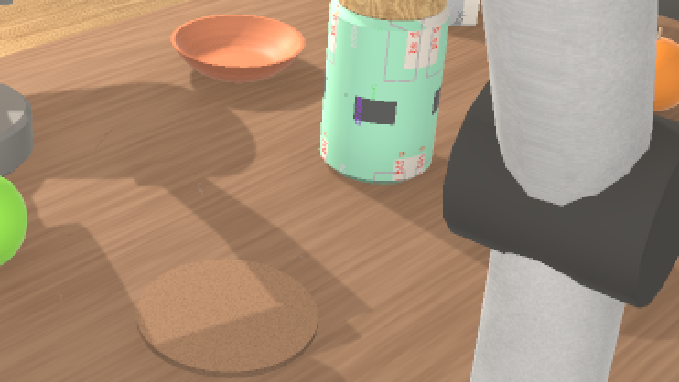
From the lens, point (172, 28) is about 98cm away.
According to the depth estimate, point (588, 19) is 33cm from the camera.
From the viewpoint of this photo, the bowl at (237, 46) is 94cm away.
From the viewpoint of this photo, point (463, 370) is 60cm away.
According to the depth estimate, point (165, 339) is 59cm from the camera.
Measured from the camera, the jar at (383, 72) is 71cm away.
